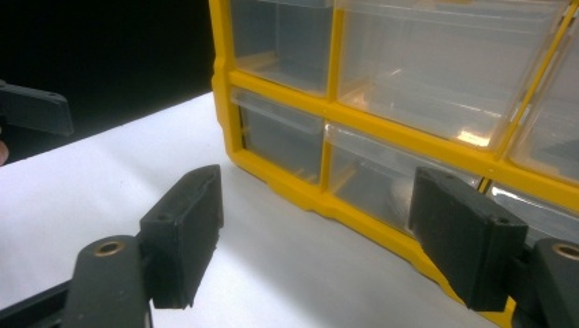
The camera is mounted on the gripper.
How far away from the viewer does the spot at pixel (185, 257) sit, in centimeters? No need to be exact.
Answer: 7 centimeters
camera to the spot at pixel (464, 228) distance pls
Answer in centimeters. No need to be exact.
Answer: 7 centimeters
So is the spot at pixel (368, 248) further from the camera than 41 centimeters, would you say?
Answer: Nope
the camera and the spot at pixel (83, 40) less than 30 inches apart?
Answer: Yep
